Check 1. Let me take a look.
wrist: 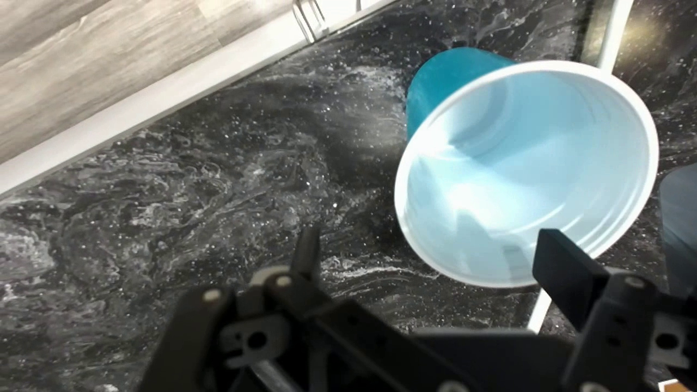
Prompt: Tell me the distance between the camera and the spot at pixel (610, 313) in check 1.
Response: Approximately 94 millimetres

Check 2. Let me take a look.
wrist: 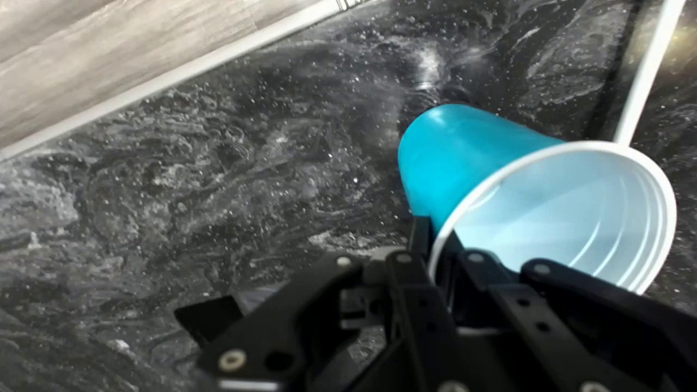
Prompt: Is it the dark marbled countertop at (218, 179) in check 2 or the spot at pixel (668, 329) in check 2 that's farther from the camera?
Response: The dark marbled countertop at (218, 179) in check 2

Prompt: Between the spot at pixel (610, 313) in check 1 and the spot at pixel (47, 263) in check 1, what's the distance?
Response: Approximately 386 millimetres

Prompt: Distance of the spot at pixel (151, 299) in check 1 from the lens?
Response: Approximately 345 millimetres

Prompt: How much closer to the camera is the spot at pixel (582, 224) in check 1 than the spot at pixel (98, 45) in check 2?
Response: 60 millimetres

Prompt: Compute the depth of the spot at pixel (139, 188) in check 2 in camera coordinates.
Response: Approximately 312 millimetres

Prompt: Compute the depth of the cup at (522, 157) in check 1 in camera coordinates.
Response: Approximately 235 millimetres

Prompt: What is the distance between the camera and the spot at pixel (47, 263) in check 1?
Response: Approximately 325 millimetres

